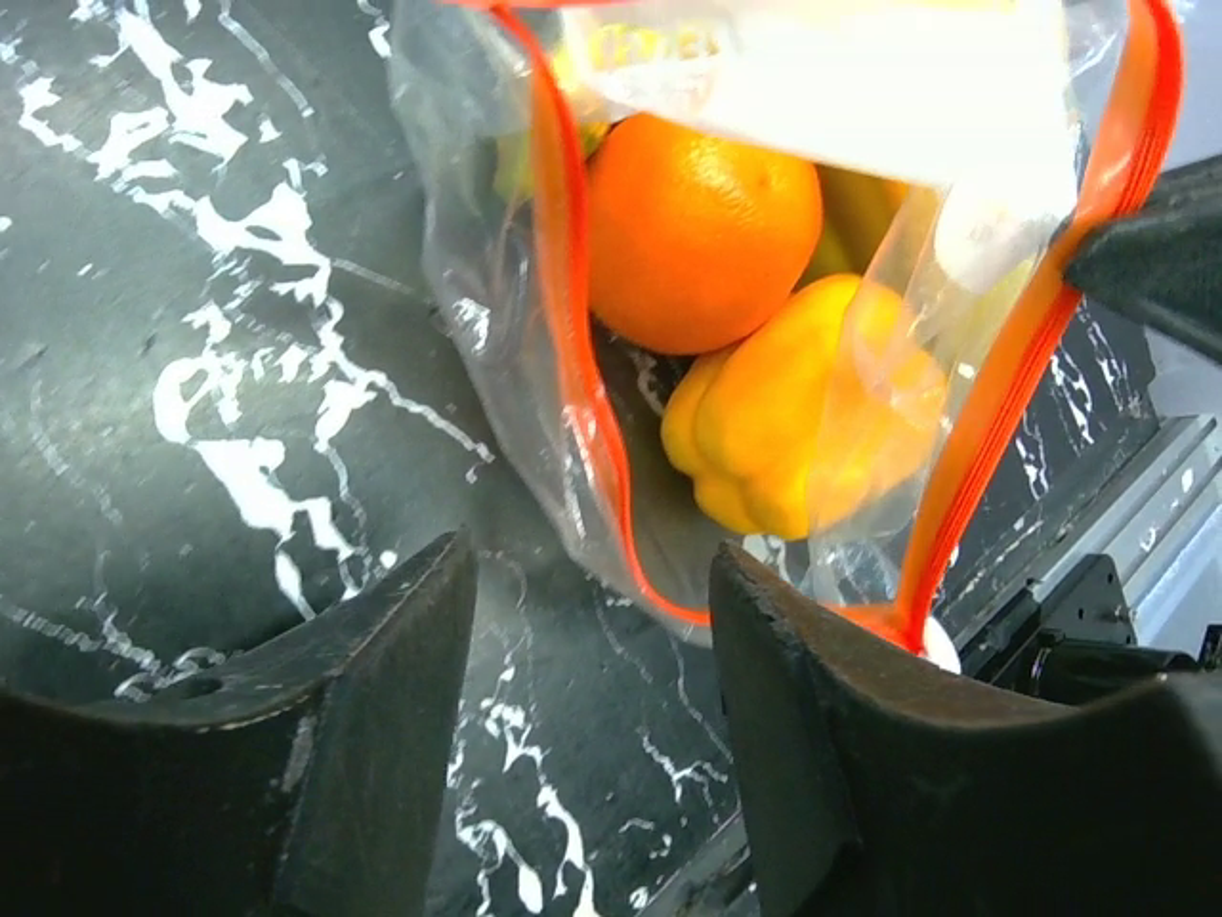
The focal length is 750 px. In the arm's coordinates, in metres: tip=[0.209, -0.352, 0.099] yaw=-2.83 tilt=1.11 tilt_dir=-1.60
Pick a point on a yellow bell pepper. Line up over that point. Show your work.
Yellow bell pepper: pixel (774, 419)
Going straight down, the gripper lands at: (433, 560)
Error right in the image: about 0.079 m
Error up in the image: about 0.041 m
Image right, in the arm's axes = (cos(yaw), sin(yaw)) = (cos(-2.83), sin(-2.83)) = (-0.952, -0.307)
Image up, in the arm's axes = (-sin(yaw), cos(yaw)) = (0.307, -0.952)
Move = error right * image right + error up * image up = 0.079 * (-0.952, -0.307) + 0.041 * (0.307, -0.952) = (-0.063, -0.063) m
Target = tip + move = (0.209, -0.352) + (-0.063, -0.063) = (0.146, -0.415) m
Distance to move = sqrt((-0.063)^2 + (-0.063)^2) = 0.089 m
Lined up before moving (within 0.02 m)? 0.089 >= 0.02, so no
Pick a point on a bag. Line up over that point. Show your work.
Bag: pixel (927, 405)
Going straight down, the gripper lands at: (433, 560)
Error right in the image: about 0.079 m
Error up in the image: about 0.037 m
Image right, in the arm's axes = (cos(yaw), sin(yaw)) = (cos(-2.83), sin(-2.83)) = (-0.952, -0.307)
Image up, in the arm's axes = (-sin(yaw), cos(yaw)) = (0.307, -0.952)
Move = error right * image right + error up * image up = 0.079 * (-0.952, -0.307) + 0.037 * (0.307, -0.952) = (-0.064, -0.059) m
Target = tip + move = (0.209, -0.352) + (-0.064, -0.059) = (0.145, -0.411) m
Distance to move = sqrt((-0.064)^2 + (-0.059)^2) = 0.087 m
Lined up before moving (within 0.02 m)? 0.087 >= 0.02, so no
